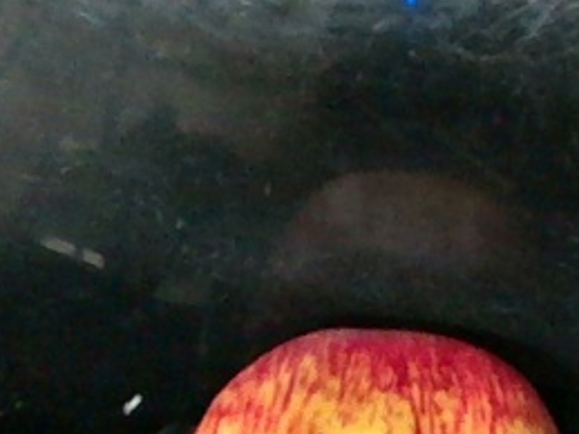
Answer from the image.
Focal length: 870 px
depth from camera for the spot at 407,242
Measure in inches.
About 5.8 in.
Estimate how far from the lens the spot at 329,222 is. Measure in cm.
About 14.8 cm.
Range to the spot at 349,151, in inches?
About 5.6 in.
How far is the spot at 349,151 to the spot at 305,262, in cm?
About 2.2 cm.
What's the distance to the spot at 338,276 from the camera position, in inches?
About 6.0 in.
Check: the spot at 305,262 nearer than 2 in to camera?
No.
